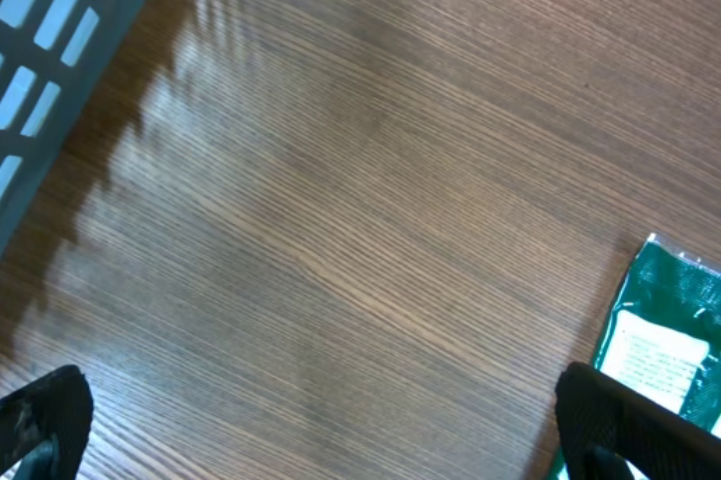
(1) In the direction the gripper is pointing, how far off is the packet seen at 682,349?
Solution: 124 mm
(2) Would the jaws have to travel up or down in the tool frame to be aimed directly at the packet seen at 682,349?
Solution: down
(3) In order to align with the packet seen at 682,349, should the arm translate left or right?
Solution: right
